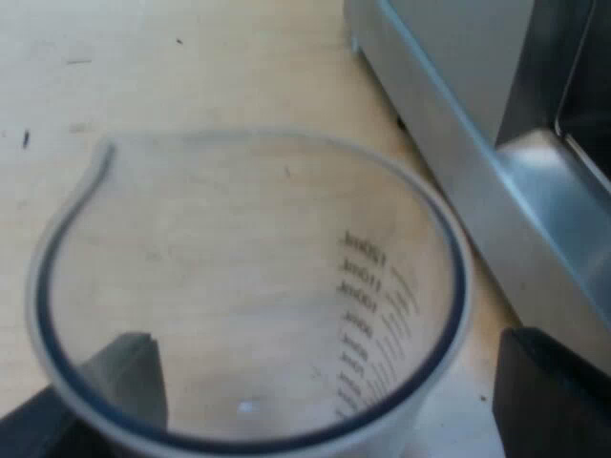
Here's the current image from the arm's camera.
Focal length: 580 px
[request] Please report the distance between the lens and the spot at column 596, row 73. In centimeters, please.
[reply] 17.2 centimeters
[request] Camera-to-spot at column 512, row 246 range in centimeters?
[reply] 17.9 centimeters
[request] Depth of the spot at column 551, row 17 from the viewer in centimeters?
[reply] 16.2 centimeters
[request] What's the distance from my viewpoint to the spot at column 251, row 113 in centimeters?
[reply] 28.2 centimeters
[request] At what distance from the camera does the spot at column 515, row 214 appear in centimeters?
[reply] 17.5 centimeters
[request] From the camera's point of view, which is nearer: the spot at column 591, row 391 or the spot at column 455, row 108?
[reply] The spot at column 591, row 391
